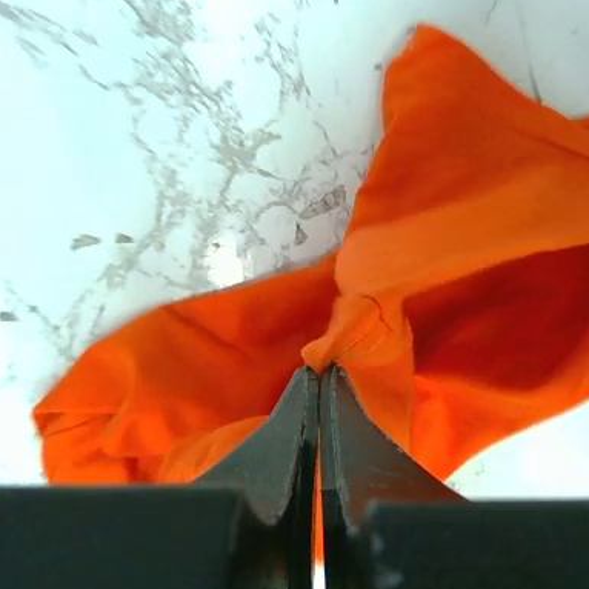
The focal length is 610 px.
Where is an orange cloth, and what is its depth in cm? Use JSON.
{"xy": [528, 243], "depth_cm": 23.4}
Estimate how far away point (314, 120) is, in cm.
30.0
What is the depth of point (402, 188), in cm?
28.0
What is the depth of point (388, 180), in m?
0.282
